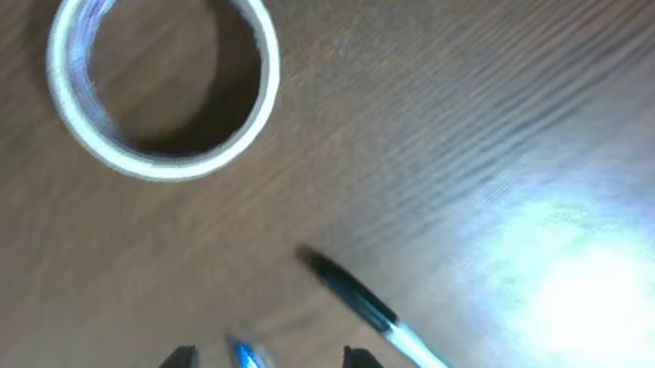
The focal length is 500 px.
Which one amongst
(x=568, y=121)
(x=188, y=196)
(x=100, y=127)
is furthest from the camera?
(x=568, y=121)

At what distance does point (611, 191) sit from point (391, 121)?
115 mm

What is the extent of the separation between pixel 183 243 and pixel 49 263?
0.212ft

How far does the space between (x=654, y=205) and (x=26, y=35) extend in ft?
1.004

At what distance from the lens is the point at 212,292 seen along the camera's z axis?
23.5 cm

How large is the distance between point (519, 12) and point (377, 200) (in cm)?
10.6

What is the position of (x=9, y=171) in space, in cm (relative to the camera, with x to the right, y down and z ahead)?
(-14.5, -0.6, 21.1)

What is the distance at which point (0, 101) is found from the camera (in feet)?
0.676

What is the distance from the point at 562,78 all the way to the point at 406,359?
15.5cm

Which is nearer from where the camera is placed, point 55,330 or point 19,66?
point 19,66

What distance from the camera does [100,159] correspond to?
21.7 cm

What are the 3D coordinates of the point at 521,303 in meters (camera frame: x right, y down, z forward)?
(0.097, 0.060, 0.260)

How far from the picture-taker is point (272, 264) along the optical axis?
23.7 centimetres

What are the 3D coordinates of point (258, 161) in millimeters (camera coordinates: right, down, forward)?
(-32, -10, 227)

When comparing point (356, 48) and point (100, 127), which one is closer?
point (100, 127)

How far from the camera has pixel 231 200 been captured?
22.9cm

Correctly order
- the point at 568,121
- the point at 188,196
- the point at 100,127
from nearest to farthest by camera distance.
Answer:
the point at 100,127
the point at 188,196
the point at 568,121

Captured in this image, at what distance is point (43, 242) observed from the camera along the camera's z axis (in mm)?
219

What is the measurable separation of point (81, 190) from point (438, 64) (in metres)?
0.174

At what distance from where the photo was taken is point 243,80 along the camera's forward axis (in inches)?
8.63

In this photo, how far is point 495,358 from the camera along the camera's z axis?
0.263 metres

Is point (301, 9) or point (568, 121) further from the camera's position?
point (568, 121)

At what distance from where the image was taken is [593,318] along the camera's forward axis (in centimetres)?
26.7
